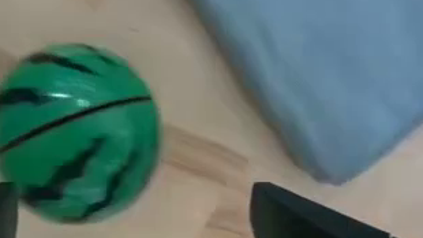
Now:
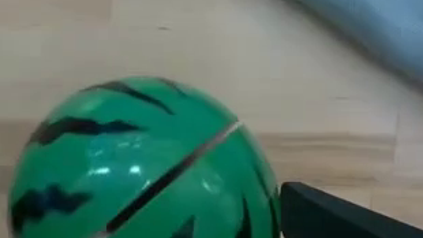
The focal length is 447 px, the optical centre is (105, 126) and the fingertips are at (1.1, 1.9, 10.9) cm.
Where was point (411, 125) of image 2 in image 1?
[261, 154]
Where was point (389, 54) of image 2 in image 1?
[264, 102]
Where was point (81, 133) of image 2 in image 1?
[58, 64]
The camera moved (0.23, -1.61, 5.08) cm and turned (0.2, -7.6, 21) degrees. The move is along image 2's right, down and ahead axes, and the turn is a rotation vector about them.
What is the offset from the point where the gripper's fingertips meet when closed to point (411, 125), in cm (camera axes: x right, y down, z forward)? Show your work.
Same point in image 1: (261, 154)
Lens distortion: small
With the camera's turn undone = (261, 154) rotated by (-0.2, 7.6, -21) degrees = (330, 85)
Shift in x = 330 - 411 = -81 px
Pixels from centre = 330 - 105 = 225 px
Depth = (focal length * move right - pixels from centre * move ahead) / shift = (447 * 0.23 - 225 * 5.08) / (-81) = (102.81 - 1143) / (-81) = -1040.19 / (-81) = 12.8 cm
Right of the camera = (x - centre x) * depth / focal length = (411 - 105) * 12.8 / 447 = 8.8 cm
Down from the camera = (y - centre y) * depth / focal length = (125 - 126) * 12.8 / 447 = 0.0 cm
From the fingertips = (right, down, depth) - fingertips = (8.8, 0.0, 12.8) - (1.1, 1.9, 10.9) = (7.7, -1.9, 1.9) cm
Between the fingers? no
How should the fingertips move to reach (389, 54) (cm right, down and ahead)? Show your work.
Same point in image 1: (264, 102)
Lens distortion: small
With the camera's turn undone = (264, 102) rotated by (-0.2, 7.6, -21) degrees = (313, 33)
Shift in x = 313 - 389 = -76 px
Pixels from centre = 313 - 105 = 208 px
Depth = (focal length * move right - pixels from centre * move ahead) / shift = (447 * 0.23 - 208 * 5.08) / (-76) = (102.81 - 1056.64) / (-76) = -953.83 / (-76) = 12.6 cm
Right of the camera = (x - centre x) * depth / focal length = (389 - 105) * 12.6 / 447 = 8.0 cm
Down from the camera = (y - centre y) * depth / focal length = (54 - 126) * 12.6 / 447 = -2.0 cm
From the fingertips = (right, down, depth) - fingertips = (8.0, -2.0, 12.6) - (1.1, 1.9, 10.9) = (6.9, -3.9, 1.7) cm
Between the fingers? no
